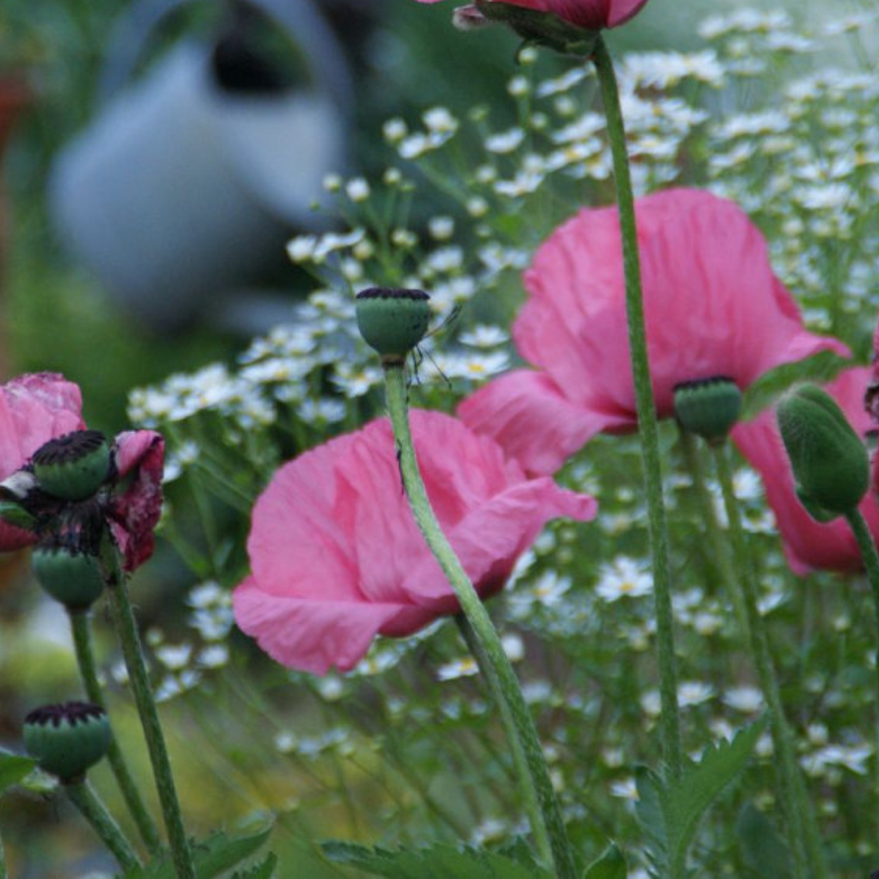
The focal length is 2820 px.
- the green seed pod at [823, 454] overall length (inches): 1.3
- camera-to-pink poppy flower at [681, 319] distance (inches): 31.0
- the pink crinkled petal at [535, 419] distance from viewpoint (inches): 31.2
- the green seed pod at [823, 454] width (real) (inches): 0.7
